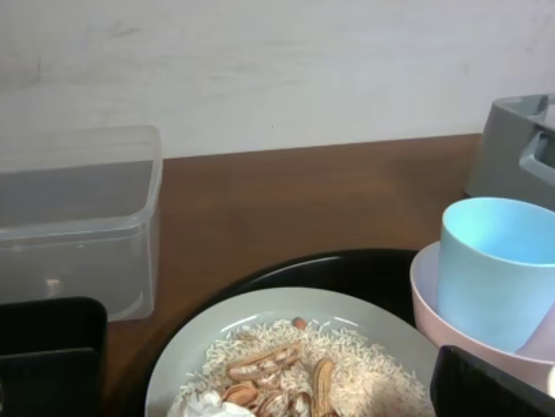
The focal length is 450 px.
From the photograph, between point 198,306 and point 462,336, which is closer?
point 462,336

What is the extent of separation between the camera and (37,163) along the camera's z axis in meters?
0.418

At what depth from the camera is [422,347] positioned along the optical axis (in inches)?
11.86

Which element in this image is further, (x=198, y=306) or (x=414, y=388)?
(x=198, y=306)

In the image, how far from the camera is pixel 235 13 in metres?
0.540

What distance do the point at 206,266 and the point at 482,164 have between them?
1.030 feet

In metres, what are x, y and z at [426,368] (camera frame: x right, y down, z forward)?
(0.094, 0.101, 0.296)

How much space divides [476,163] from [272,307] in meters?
0.306

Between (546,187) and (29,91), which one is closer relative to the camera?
(546,187)

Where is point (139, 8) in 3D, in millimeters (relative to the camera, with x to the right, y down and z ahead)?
(-163, -235, 511)

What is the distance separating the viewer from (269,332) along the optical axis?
0.320 meters

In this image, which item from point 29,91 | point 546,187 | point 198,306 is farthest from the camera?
point 29,91

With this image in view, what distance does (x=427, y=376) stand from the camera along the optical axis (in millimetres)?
293

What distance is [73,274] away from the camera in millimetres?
293

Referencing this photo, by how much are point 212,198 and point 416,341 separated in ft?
0.927

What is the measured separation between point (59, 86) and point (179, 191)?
0.204 meters

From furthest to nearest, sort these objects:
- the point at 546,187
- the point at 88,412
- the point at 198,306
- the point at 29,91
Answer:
1. the point at 29,91
2. the point at 546,187
3. the point at 198,306
4. the point at 88,412

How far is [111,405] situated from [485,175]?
0.426 meters

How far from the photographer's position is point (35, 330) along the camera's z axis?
292 mm

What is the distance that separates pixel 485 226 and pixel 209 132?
38.4 cm

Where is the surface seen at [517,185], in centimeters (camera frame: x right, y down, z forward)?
(22.9, -2.2, 46.1)

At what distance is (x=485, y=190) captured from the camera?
1.645 feet

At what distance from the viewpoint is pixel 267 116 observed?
0.613m
